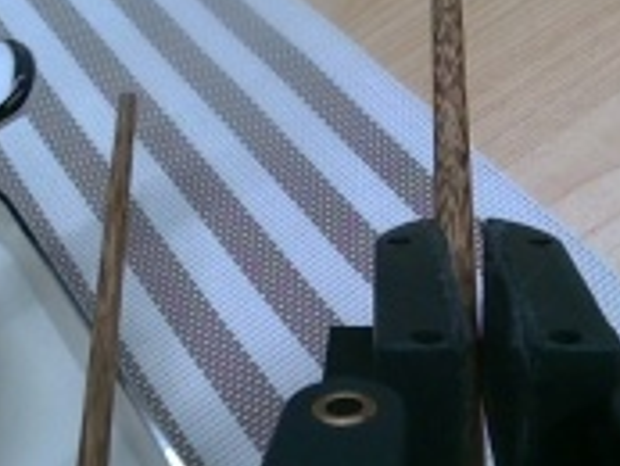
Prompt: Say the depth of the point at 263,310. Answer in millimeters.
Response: Somewhere near 197mm.

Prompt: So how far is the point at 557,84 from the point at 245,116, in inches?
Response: The distance is about 3.6in.

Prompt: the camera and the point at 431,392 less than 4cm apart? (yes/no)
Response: no

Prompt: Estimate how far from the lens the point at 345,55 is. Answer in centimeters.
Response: It's roughly 24.2cm from the lens.

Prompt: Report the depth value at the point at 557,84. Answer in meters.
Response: The point at 557,84 sits about 0.221m away.

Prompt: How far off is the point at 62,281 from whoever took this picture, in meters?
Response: Around 0.206m.

